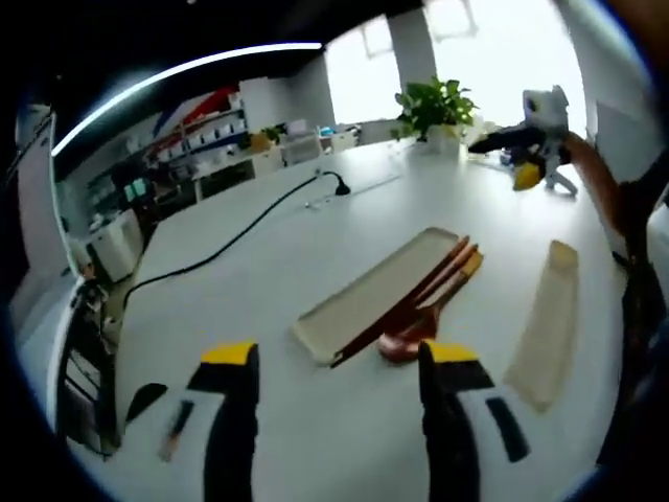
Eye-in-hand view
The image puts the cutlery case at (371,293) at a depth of 22.7 centimeters.
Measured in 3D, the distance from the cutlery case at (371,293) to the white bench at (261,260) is 17.8 centimeters.
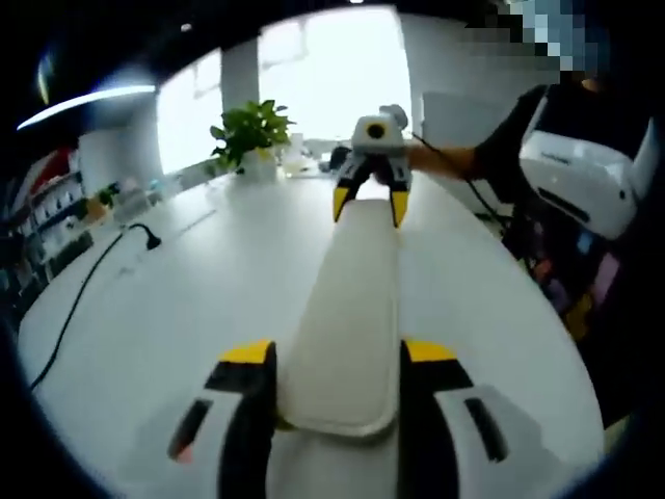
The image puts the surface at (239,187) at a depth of 76.1 centimeters.
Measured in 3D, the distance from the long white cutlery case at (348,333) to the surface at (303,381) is 3.3 centimeters.
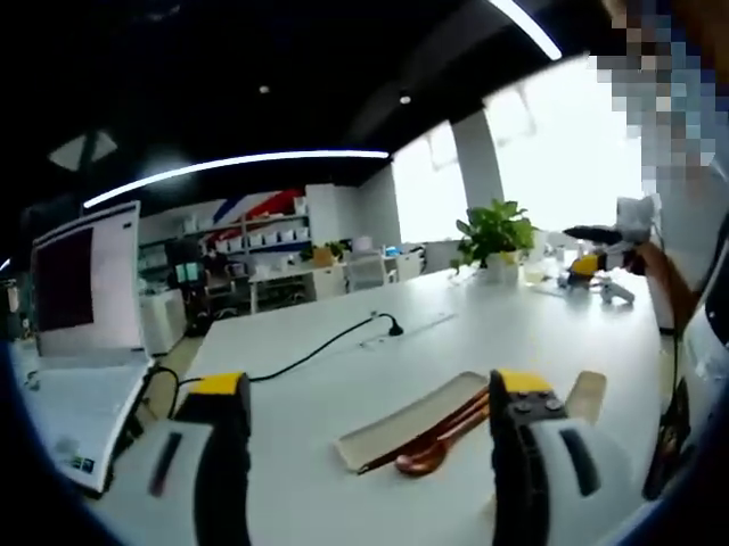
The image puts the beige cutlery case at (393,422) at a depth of 27.3 centimeters.
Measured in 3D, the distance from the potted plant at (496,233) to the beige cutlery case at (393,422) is 91.7 centimeters.
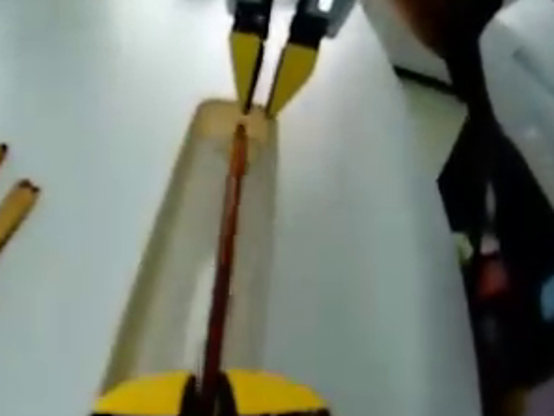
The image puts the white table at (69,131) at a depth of 23.5 centimeters.
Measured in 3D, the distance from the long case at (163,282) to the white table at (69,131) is 14.0 centimeters.
